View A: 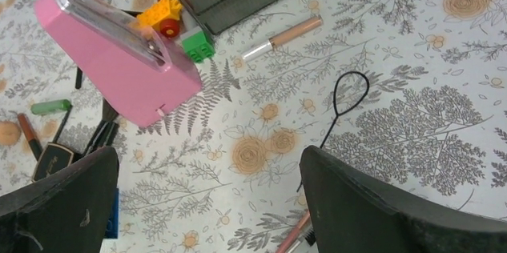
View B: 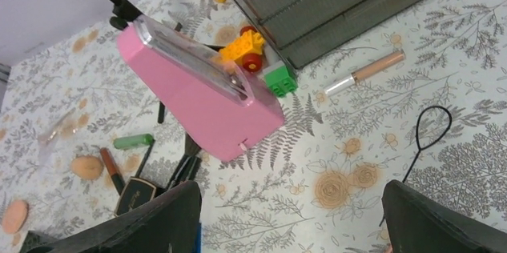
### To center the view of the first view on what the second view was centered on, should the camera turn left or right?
left

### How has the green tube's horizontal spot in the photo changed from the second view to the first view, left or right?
left

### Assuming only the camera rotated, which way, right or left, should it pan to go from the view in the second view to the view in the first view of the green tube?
right

